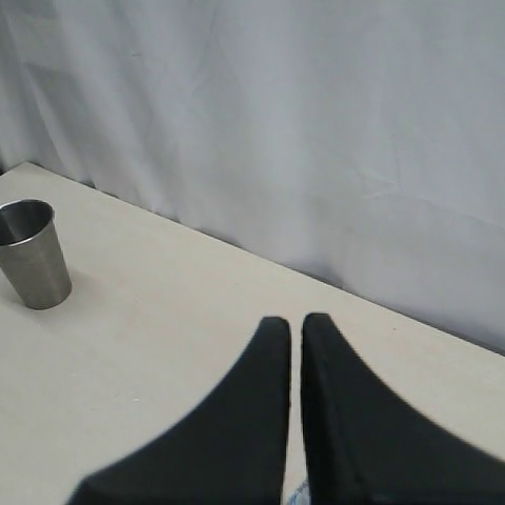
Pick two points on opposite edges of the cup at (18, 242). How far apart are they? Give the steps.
Physical size ≈ 14.2 cm
Endpoints: (9, 203), (34, 309)
Size in the image = sqrt((34 - 9)^2 + (309 - 203)^2) = 109 px
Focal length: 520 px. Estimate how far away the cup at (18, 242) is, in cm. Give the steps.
Distance from the camera = focal length * physical size / size in the image = 520 * 14.2 / 109 = 67.7 cm
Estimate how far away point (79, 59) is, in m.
0.72
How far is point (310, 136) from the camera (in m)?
0.60
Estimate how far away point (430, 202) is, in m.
0.57
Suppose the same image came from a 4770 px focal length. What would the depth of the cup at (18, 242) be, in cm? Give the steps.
Distance from the camera = focal length * physical size / size in the image = 4770 * 14.2 / 109 = 621.4 cm
